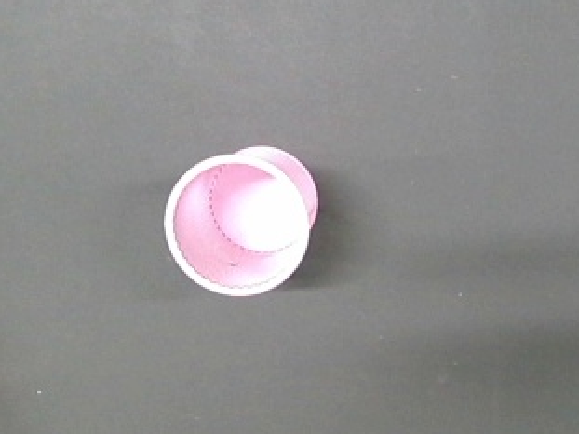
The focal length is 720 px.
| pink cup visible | Y |
